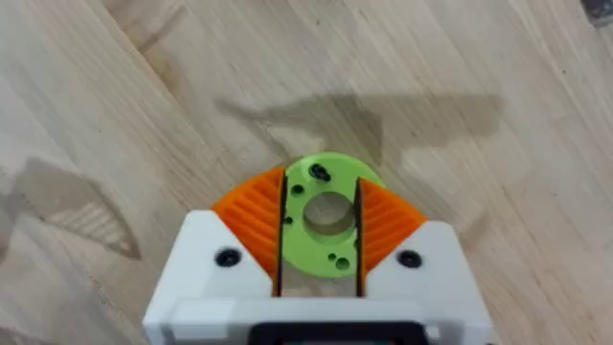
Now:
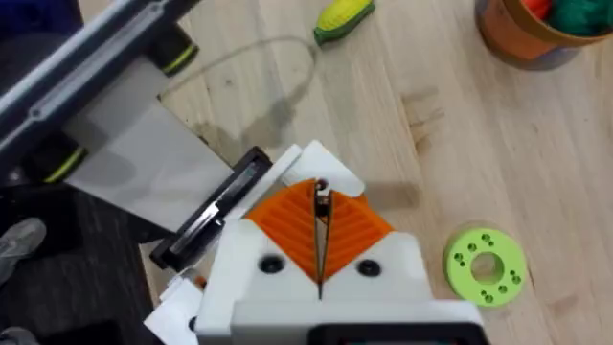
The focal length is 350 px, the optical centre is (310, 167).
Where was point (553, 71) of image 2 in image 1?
out of view
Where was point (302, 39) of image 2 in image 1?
out of view
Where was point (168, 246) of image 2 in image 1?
out of view
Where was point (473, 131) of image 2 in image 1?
[243, 23]
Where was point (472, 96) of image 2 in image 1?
out of view
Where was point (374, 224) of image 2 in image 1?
on the gripper
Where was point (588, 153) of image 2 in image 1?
out of view
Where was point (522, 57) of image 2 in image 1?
out of view
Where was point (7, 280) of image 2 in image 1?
out of view
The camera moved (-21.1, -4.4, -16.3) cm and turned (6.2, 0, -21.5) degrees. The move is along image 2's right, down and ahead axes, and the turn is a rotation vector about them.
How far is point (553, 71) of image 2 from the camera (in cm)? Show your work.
Same point in image 1: out of view, so can't triangulate
Depth by eye ≈ 42.9 cm
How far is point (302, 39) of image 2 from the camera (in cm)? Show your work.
Same point in image 1: out of view, so can't triangulate
Depth by eye ≈ 43.7 cm
